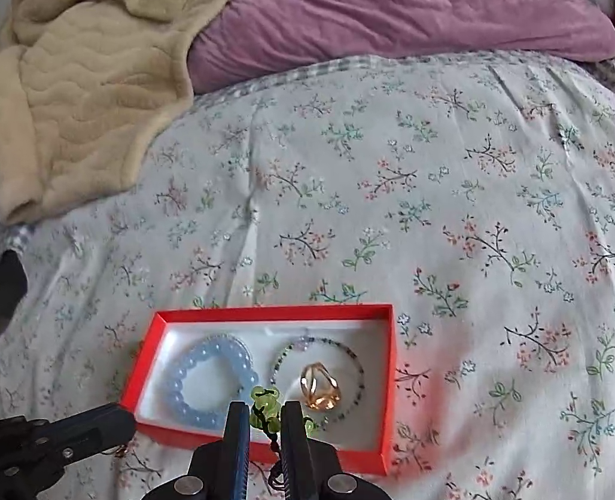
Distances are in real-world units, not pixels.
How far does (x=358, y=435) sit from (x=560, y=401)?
0.472 feet

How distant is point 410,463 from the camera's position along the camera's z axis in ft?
0.649

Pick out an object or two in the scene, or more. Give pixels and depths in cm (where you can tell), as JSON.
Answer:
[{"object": "thin beaded bracelet", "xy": [355, 365]}, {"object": "green bead bracelet", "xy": [265, 404]}, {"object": "gold ring", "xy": [319, 386]}, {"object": "blue bead bracelet", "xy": [212, 380]}, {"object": "beige blanket", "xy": [68, 84], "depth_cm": 64.0}, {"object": "open red box", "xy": [265, 311], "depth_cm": 24.9}]

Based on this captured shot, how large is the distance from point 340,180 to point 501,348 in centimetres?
22.9

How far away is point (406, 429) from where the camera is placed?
0.217 metres

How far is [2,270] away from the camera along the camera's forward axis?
711mm

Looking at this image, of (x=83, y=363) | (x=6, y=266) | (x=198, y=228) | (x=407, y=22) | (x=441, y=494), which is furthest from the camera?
(x=6, y=266)

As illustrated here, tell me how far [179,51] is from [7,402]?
0.620m

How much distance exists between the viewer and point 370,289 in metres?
0.298

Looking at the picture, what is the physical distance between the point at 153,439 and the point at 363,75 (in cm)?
48.9

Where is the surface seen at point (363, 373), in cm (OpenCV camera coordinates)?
(3.5, 7.4, 21.4)

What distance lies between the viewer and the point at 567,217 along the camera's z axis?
27.4 cm

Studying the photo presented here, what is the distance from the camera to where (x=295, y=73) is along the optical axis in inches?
21.00

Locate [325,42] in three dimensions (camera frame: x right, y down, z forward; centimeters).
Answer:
(3.8, -35.3, 55.0)

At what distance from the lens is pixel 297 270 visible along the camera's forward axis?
32.9 centimetres

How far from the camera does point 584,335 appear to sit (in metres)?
0.211

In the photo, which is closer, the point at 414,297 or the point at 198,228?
the point at 414,297

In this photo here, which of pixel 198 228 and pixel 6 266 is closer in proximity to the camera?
pixel 198 228
